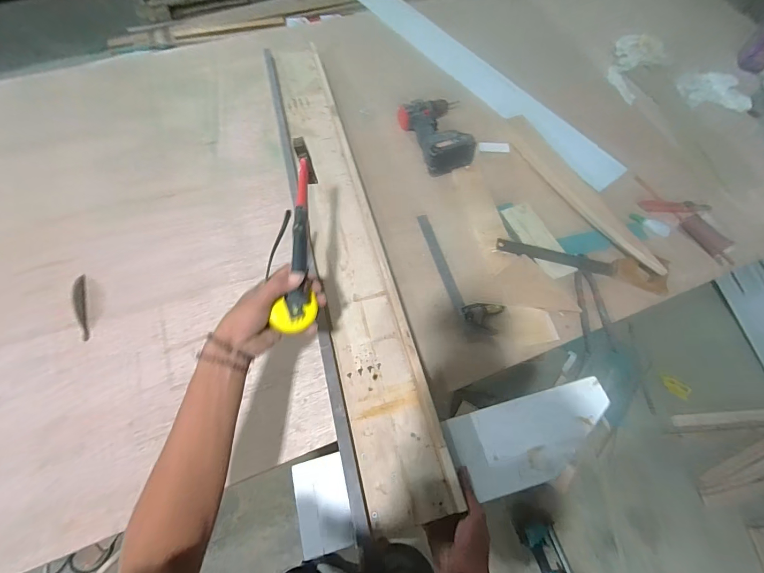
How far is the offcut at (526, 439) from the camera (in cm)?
53.8
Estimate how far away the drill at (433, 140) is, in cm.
89.9
